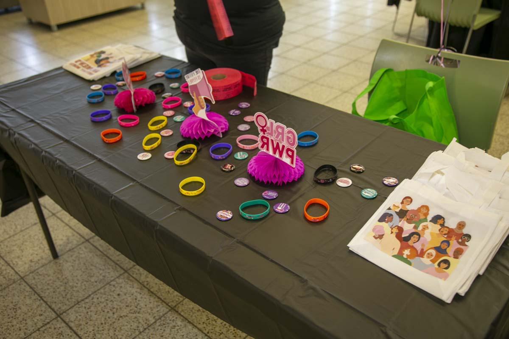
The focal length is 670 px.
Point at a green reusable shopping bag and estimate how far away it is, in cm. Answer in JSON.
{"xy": [410, 104], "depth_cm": 225.2}
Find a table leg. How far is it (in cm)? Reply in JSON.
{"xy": [39, 212], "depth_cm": 235.1}
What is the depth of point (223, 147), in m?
1.954
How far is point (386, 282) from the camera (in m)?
1.550
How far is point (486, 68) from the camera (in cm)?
214.1
